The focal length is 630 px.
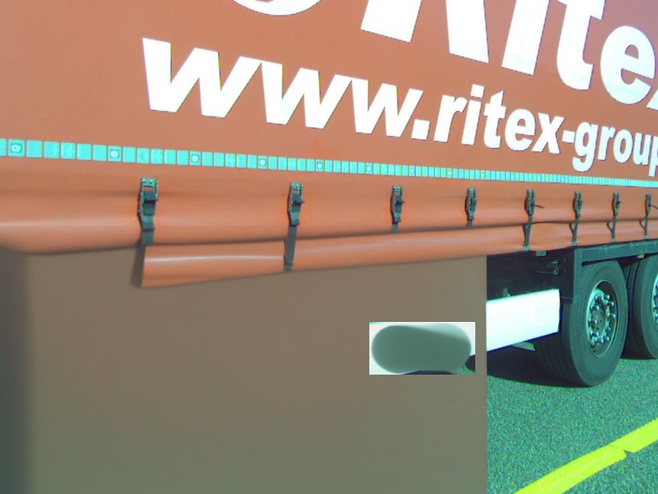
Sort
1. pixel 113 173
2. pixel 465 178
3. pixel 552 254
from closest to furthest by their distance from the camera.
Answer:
pixel 113 173
pixel 465 178
pixel 552 254

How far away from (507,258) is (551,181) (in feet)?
2.03

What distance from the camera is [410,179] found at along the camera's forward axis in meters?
3.65

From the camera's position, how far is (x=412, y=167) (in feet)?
10.3

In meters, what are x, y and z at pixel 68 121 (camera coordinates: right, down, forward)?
(-1.02, -0.47, 2.39)

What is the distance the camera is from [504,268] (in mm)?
4835

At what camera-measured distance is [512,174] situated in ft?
12.8

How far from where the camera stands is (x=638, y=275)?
5734 millimetres

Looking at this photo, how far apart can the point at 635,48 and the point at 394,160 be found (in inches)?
122

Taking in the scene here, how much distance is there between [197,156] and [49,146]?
0.55 meters

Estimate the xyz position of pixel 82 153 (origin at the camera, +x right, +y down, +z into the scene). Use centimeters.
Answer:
(-82, -30, 205)

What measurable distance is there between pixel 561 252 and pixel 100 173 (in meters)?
3.46

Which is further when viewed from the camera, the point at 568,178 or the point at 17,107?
the point at 568,178

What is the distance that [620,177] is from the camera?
4.97 metres

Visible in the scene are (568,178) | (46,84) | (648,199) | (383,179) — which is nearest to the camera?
(46,84)

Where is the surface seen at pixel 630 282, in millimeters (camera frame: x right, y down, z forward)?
(2660, 284, 5760)

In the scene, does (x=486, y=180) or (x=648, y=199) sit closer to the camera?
(x=486, y=180)

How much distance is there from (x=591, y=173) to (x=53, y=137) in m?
3.74

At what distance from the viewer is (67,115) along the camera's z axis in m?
2.27

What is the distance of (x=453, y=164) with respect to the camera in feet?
11.2

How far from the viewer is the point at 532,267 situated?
488 centimetres

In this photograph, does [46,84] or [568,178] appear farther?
[568,178]

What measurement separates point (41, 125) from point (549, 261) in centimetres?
374
